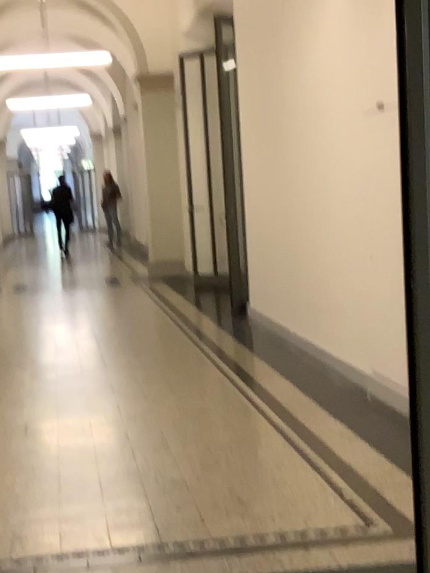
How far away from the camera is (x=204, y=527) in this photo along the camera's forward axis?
388 centimetres

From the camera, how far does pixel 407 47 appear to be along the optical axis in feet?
8.14

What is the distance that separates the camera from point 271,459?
4.74m

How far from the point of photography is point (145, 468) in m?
4.65

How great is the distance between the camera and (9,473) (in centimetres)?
469
